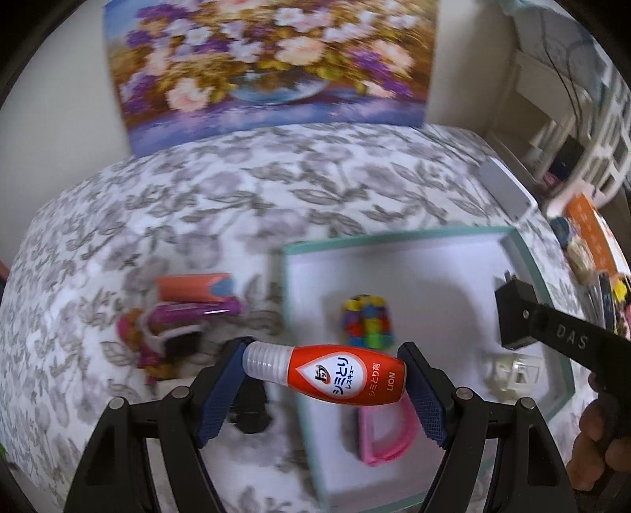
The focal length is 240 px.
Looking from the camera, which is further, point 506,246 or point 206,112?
point 206,112

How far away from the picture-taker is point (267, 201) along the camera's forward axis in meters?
0.270

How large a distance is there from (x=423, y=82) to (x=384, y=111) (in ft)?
0.334

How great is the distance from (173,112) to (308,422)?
491 mm

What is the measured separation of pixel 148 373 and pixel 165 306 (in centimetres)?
6.2

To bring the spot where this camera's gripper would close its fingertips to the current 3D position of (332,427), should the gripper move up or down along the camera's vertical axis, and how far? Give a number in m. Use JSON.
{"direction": "down", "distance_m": 0.081}

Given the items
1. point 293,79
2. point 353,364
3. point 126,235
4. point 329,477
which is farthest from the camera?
point 293,79

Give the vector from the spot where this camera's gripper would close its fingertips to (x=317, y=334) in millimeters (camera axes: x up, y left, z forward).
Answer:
(-12, 1, 67)

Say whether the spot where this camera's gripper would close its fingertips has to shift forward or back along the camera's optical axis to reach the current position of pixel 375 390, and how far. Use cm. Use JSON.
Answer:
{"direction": "back", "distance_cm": 3.8}

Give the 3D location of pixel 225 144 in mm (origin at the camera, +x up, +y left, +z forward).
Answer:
(221, 156, 337)

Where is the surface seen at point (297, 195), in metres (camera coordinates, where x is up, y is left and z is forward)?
(0.097, 0.026, 0.275)

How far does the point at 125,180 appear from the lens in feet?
1.014

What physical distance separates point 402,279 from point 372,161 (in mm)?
189

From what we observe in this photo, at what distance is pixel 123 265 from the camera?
0.746 ft

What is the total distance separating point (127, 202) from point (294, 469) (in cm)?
41.4

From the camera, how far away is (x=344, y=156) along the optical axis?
31.6cm

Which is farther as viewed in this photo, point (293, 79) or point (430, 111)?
point (430, 111)

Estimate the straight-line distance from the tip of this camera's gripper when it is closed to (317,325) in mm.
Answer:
72

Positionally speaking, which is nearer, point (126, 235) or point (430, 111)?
point (126, 235)

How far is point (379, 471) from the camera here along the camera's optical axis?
0.143 meters

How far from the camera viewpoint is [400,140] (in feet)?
1.154

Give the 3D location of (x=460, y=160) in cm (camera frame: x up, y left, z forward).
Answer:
(20.9, -25.0, 34.1)

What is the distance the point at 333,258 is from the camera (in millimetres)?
228

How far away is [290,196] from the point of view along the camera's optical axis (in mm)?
274

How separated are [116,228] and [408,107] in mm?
532

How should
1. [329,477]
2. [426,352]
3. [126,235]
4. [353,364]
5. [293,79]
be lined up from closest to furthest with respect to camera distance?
[353,364] → [329,477] → [426,352] → [126,235] → [293,79]

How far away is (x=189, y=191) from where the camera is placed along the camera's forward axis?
0.265 meters
